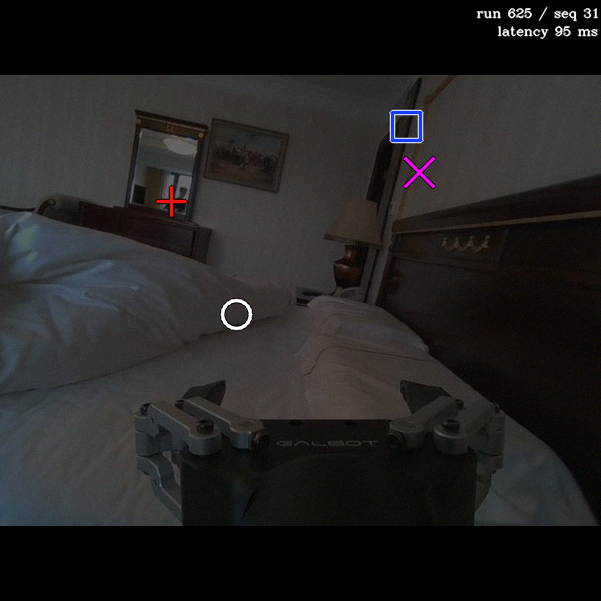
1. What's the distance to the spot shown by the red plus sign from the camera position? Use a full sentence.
In camera coordinates, the spot shown by the red plus sign has a depth of 390 centimeters.
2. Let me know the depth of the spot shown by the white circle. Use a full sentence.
From where the picture was taken, the spot shown by the white circle is about 125 centimeters away.
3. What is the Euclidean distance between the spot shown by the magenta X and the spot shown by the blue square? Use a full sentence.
The distance separating the spot shown by the magenta X and the spot shown by the blue square is roughly 75 centimeters.
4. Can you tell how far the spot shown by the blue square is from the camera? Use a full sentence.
The camera is separated from the spot shown by the blue square by 272 centimeters.
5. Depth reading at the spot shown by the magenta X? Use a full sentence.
Measured from the camera, the spot shown by the magenta X is 220 centimeters away.
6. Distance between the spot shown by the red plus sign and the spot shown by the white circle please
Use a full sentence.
The vector from the spot shown by the red plus sign to the spot shown by the white circle has a length of 308 centimeters.
